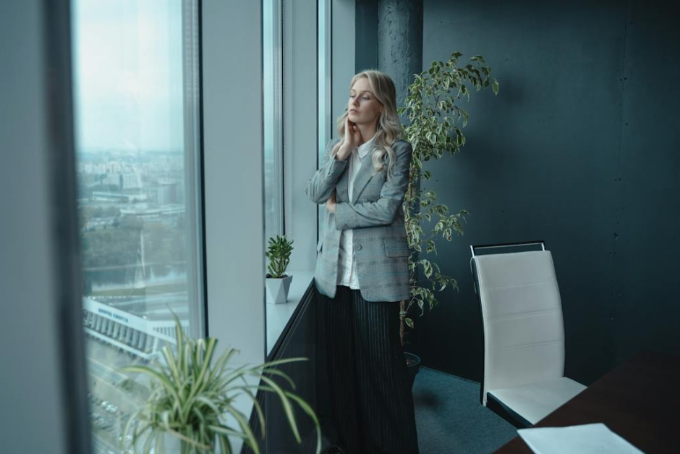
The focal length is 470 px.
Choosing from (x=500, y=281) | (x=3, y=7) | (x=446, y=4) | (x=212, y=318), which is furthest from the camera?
(x=446, y=4)

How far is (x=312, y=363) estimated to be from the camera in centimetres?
265

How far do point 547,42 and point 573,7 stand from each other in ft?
0.79

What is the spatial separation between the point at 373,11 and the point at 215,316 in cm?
295

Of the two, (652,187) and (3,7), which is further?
(652,187)

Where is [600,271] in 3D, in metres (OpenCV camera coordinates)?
(1.67, 0.29, 3.04)

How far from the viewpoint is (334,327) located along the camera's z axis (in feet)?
7.94

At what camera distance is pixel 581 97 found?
119 inches

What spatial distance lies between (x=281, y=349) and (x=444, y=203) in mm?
2005

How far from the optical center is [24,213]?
0.49m

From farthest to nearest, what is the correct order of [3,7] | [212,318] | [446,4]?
1. [446,4]
2. [212,318]
3. [3,7]

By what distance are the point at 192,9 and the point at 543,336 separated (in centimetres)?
190

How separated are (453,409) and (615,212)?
1.62m

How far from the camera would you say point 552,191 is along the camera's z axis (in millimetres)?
3164

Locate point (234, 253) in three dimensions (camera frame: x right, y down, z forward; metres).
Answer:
(-0.33, 0.08, 1.46)

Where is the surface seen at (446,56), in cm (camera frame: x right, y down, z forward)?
(77, -123, 342)

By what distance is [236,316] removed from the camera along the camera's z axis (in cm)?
148

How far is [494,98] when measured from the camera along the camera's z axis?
3.27 meters

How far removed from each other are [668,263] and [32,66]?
3.29m

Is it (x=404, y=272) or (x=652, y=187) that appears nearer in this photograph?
(x=404, y=272)

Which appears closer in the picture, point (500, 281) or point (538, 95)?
point (500, 281)

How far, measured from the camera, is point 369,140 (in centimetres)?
239

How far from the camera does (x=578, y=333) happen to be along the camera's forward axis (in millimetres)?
3149
